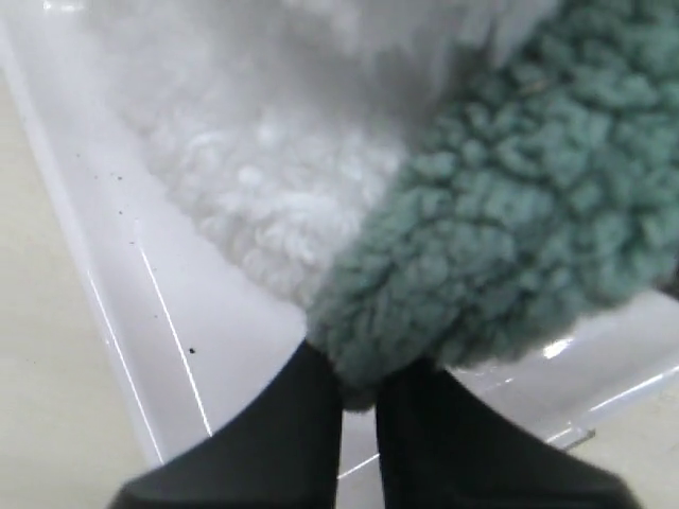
[request] Find the distance between the spot at (117,344) and the camera. Report lengths in cm. Round it. Write numbers in words.
[reply] Eighteen centimetres
[request] How far away from the viewer does the spot at (639,353) sit? Report lengths in cm. Round it. Write numbers in words.
[reply] Sixteen centimetres
[request] Estimate how far from the lens the spot at (27,273) is. Report lengths in cm. Round it. Write numbers in words.
[reply] Nineteen centimetres
[request] dist the spot at (92,252) to the spot at (507,474)? Report lengths in cm. Round it. Write numbers in words.
[reply] Seventeen centimetres
[request] Quick one: depth of the spot at (377,360)? Report lengths in cm. Round it. Write numbers in words.
[reply] Nine centimetres
[request] Calculate the distance from the spot at (74,318) to the spot at (377,360). Report lengths in cm. Round it. Write numbers in words.
[reply] Fourteen centimetres
[request] Ranking the spot at (74,318) and the spot at (507,474) by distance from the camera, which comes out farther?
[reply] The spot at (74,318)
[request] At what distance from the camera does the spot at (92,252) appear? Report lengths in cm. Round it. Write numbers in words.
[reply] Nineteen centimetres
